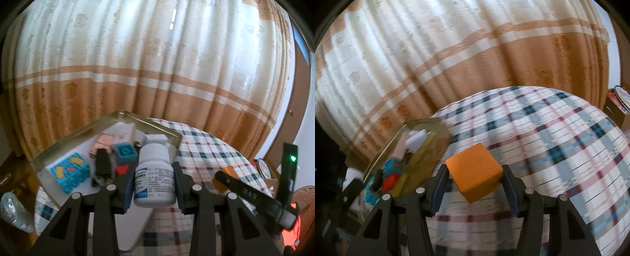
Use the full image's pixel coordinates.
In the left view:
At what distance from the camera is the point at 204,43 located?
345 mm

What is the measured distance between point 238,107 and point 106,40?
2.284 feet

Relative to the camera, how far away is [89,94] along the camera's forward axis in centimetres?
49.2

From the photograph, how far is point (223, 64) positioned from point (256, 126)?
422mm

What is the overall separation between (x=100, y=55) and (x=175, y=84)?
0.305 metres

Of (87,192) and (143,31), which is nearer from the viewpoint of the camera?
(87,192)

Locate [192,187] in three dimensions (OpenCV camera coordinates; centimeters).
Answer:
(2.7, 3.7, 7.5)

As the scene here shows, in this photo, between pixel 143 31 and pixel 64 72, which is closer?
pixel 143 31

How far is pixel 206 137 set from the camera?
0.415 m

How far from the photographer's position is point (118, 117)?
33.7 cm

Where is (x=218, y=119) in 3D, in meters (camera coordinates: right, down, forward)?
(0.309, -0.071, 0.518)

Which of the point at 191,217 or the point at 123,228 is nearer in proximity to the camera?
the point at 123,228

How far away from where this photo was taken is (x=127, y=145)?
221 mm

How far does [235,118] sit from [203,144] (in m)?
0.370

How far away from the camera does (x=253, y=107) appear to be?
20.75 inches

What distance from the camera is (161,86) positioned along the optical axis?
17.28 inches

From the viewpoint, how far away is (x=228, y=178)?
0.156m
